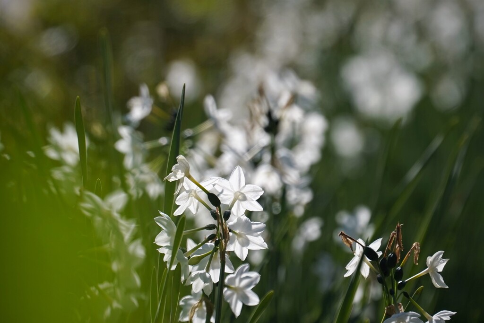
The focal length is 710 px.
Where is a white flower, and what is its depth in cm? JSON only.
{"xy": [241, 288], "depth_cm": 43.8}
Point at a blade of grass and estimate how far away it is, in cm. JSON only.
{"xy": [174, 158], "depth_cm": 44.4}
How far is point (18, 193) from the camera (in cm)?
50.1
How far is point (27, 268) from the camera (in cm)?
34.7
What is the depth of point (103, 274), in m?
0.48
